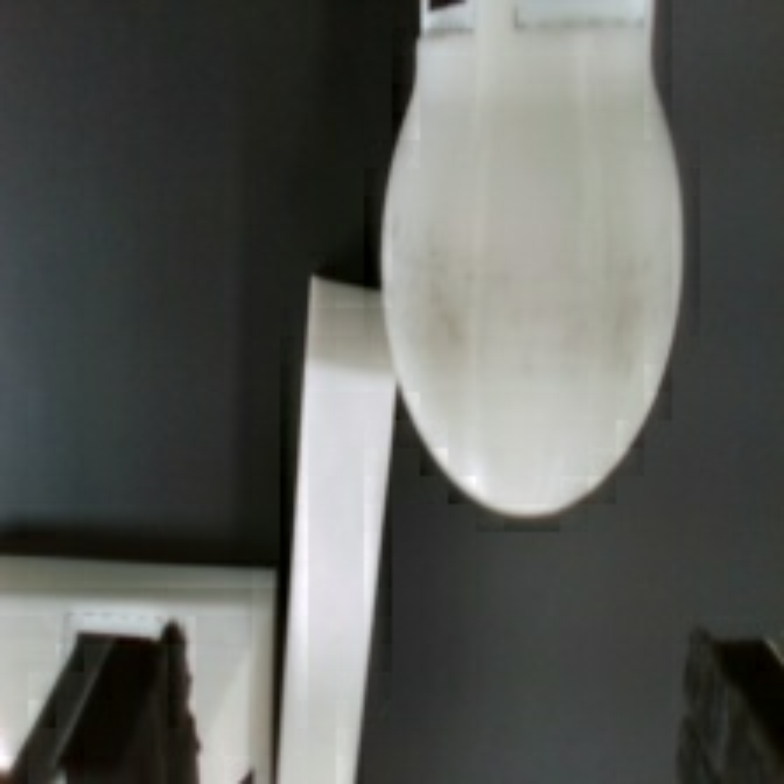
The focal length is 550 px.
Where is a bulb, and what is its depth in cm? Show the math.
Pixel: (533, 264)
Edge pixels: (383, 257), (680, 257)
Span in pixels = 680 − 383 = 297 px
True span ≈ 5.4 cm
Distance from the camera = focal length × true span / span in pixels = 550 × 5.4 / 297 = 10.0 cm
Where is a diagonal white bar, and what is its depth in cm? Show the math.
Pixel: (348, 383)
Edge pixels: (297, 531), (380, 537)
Span in pixels = √((380 − 297)² + (537 − 531)²) = 83 px
True span ≈ 2.0 cm
Distance from the camera = focal length × true span / span in pixels = 550 × 2.0 / 83 = 13.3 cm
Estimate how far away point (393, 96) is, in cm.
13.7
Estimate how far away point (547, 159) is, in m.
0.09
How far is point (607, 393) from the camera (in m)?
0.10
